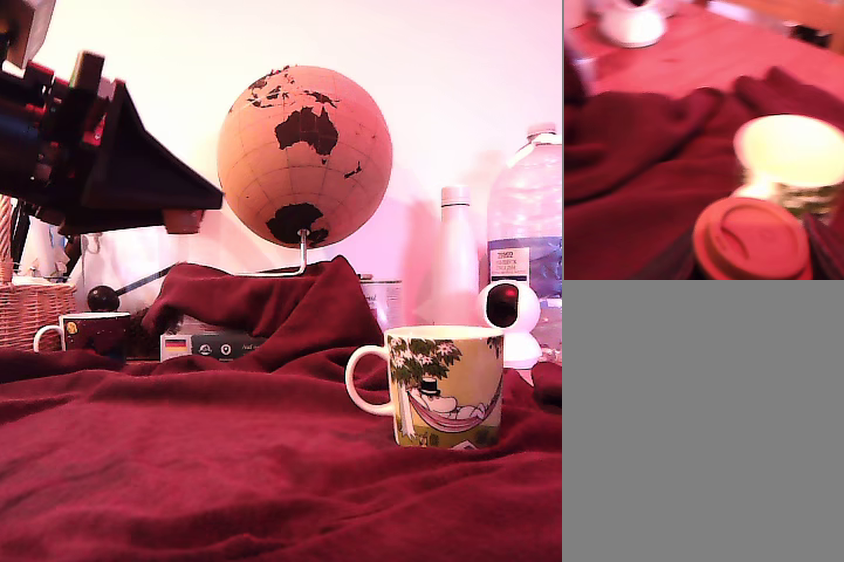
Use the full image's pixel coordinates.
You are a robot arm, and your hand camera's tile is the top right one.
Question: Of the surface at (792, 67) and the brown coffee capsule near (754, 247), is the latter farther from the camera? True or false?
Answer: False.

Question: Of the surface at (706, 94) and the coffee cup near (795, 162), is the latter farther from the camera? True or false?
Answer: False.

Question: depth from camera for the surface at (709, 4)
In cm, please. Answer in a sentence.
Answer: The camera is separated from the surface at (709, 4) by 89.4 centimeters.

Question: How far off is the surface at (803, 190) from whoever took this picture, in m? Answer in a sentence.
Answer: The surface at (803, 190) is at a depth of 0.280 meters.

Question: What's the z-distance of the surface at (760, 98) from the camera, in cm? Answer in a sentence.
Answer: The camera sees the surface at (760, 98) at a depth of 46.2 centimeters.

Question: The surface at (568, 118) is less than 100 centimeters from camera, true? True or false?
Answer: True.

